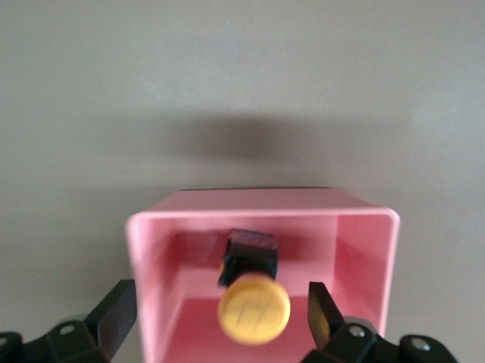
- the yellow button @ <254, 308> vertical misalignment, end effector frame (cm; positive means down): +0.7
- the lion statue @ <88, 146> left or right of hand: no lion statue visible
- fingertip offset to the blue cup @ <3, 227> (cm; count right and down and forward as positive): no blue cup in view
